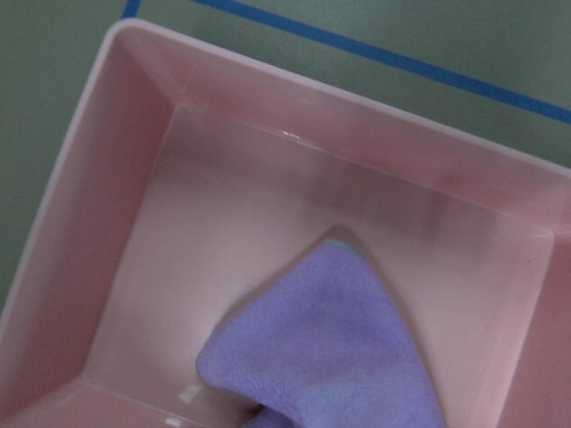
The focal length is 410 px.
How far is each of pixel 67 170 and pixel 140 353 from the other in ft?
0.51

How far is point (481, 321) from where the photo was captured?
12.17 inches

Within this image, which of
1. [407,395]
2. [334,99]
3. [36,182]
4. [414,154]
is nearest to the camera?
[334,99]

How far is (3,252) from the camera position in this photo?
0.31m

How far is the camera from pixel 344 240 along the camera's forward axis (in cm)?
31.2

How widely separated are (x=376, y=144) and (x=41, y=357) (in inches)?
9.96

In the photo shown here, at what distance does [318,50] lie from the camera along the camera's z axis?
321 mm

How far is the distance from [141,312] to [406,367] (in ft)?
0.65

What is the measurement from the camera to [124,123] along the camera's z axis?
0.25 meters

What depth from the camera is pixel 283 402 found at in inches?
11.37

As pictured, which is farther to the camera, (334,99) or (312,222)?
(312,222)

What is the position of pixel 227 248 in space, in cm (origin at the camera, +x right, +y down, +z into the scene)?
(-4.4, 2.7, 31.2)

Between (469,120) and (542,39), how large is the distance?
8.7cm

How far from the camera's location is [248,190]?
12.35 inches

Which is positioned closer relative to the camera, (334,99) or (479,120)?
(334,99)

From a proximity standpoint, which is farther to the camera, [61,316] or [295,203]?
[295,203]

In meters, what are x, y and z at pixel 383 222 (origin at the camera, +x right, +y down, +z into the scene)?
(0.073, 0.007, 0.312)

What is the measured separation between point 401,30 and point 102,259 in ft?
0.93

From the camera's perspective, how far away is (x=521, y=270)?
311 millimetres

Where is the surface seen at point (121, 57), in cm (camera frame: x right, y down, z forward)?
(-9.1, -8.5, 22.7)

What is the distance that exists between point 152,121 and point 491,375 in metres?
0.31

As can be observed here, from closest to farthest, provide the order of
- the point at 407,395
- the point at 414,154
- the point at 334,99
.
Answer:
the point at 334,99 < the point at 414,154 < the point at 407,395

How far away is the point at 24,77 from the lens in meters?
0.32
